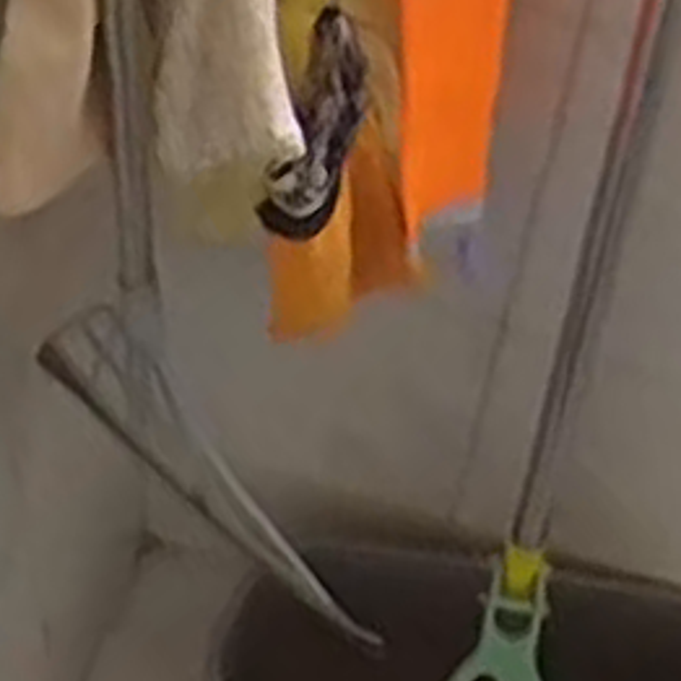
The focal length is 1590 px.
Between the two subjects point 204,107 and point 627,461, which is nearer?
point 204,107

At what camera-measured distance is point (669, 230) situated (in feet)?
3.330

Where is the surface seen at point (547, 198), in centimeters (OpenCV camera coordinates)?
(13.3, -9.1, 102.7)

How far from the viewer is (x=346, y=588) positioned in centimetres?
128.5

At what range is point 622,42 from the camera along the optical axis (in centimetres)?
90.5

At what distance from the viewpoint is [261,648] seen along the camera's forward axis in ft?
4.312

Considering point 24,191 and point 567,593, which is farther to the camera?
point 567,593

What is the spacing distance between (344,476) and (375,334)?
0.180 metres

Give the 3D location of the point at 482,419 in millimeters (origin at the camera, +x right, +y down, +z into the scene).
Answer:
(109, 61, 1225)

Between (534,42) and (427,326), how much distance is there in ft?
0.911

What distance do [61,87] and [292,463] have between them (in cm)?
66.2

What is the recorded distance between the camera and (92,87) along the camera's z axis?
743mm

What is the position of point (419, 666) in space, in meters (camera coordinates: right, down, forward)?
(0.065, 0.267, 1.299)

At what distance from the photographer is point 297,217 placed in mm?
806

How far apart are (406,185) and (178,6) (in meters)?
0.194

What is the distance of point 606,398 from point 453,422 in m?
0.132

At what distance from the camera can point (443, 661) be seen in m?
1.292

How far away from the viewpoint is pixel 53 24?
2.267 ft

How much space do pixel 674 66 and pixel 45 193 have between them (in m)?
0.380

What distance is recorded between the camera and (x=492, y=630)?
1127 millimetres
